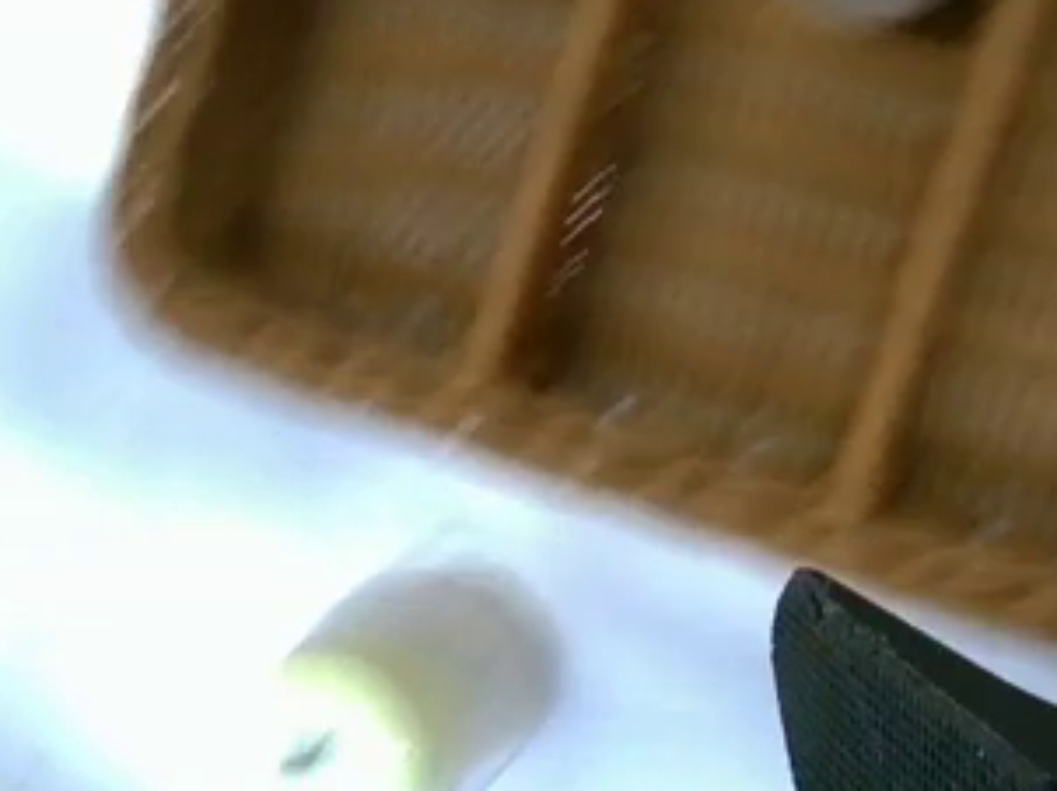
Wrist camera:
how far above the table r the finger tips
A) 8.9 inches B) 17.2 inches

A

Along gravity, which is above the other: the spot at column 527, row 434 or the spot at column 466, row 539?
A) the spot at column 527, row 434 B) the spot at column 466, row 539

A

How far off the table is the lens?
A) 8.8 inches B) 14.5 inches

B

